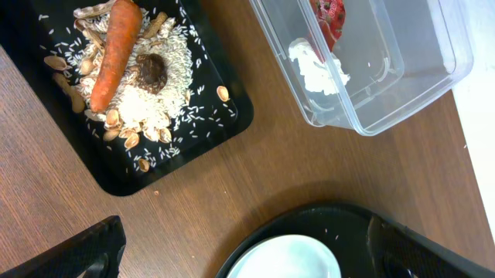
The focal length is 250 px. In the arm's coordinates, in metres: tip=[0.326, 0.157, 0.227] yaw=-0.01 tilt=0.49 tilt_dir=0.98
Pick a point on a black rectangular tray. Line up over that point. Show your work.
Black rectangular tray: pixel (109, 161)
Going straight down, the gripper lands at: (196, 157)
Offset right in the image ≈ -0.099 m
Offset up in the image ≈ -0.005 m
Image right, in the arm's axes = (cos(yaw), sin(yaw)) = (cos(-0.01), sin(-0.01)) = (1.000, -0.010)
Image up, in the arm's axes = (-sin(yaw), cos(yaw)) = (0.010, 1.000)
Move = offset right · image right + offset up · image up = -0.099 · (1.000, -0.010) + (-0.005) · (0.010, 1.000) = (-0.099, -0.004) m
New position = tip + move = (0.326, 0.157) + (-0.099, -0.004) = (0.227, 0.153) m
Length of the move = √((-0.099)² + (-0.004)²) = 0.099 m
Already lined up (within 0.02 m)? 0.099 ≥ 0.02, so no
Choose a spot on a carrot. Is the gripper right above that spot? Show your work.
Carrot: pixel (126, 15)
Going straight down, the gripper lands at: (196, 157)
Offset right in the image ≈ -0.074 m
Offset up in the image ≈ 0.151 m
Image right, in the arm's axes = (cos(yaw), sin(yaw)) = (cos(-0.01), sin(-0.01)) = (1.000, -0.010)
Image up, in the arm's axes = (-sin(yaw), cos(yaw)) = (0.010, 1.000)
Move = offset right · image right + offset up · image up = -0.074 · (1.000, -0.010) + 0.151 · (0.010, 1.000) = (-0.072, 0.152) m
New position = tip + move = (0.326, 0.157) + (-0.072, 0.152) = (0.254, 0.309) m
Length of the move = √((-0.072)² + 0.152²) = 0.168 m
Lined up (within 0.02 m)? 0.168 ≥ 0.02, so no
